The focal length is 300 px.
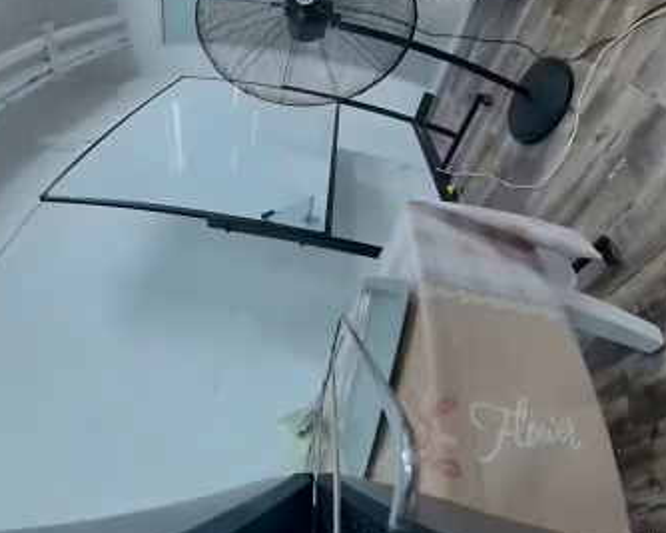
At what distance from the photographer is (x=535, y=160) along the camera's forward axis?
116.2cm

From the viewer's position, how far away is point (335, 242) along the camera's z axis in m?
0.796

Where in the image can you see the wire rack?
(355, 424)

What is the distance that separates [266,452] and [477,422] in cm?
62.1

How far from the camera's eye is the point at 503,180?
4.457 feet

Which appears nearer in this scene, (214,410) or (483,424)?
(483,424)

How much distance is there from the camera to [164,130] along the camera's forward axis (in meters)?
1.038

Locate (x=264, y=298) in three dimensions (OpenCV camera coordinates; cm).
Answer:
(-23.1, 10.3, 99.2)

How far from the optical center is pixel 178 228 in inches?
44.23

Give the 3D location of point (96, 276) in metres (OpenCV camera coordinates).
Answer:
(-0.823, 0.003, 0.894)

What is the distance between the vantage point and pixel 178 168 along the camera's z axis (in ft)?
2.899

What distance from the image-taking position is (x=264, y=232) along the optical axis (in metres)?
0.783

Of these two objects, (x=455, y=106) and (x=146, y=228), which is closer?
(x=146, y=228)

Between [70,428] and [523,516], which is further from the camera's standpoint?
[70,428]

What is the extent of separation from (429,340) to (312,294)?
2.544 ft

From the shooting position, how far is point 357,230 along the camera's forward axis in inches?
52.41

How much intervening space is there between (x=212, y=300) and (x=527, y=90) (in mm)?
1560

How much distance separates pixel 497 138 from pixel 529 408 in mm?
1590
